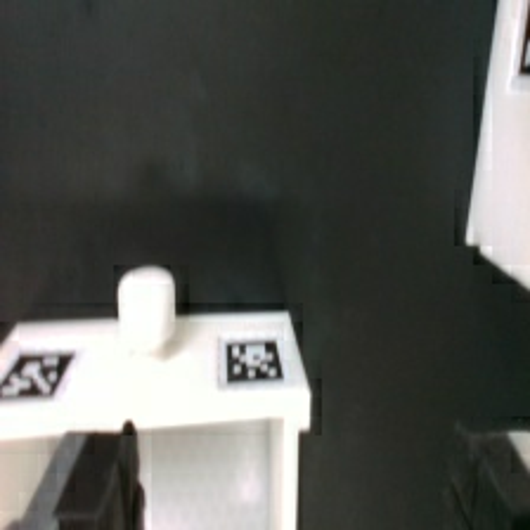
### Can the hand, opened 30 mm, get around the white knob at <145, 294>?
yes

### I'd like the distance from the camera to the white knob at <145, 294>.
12.9 cm

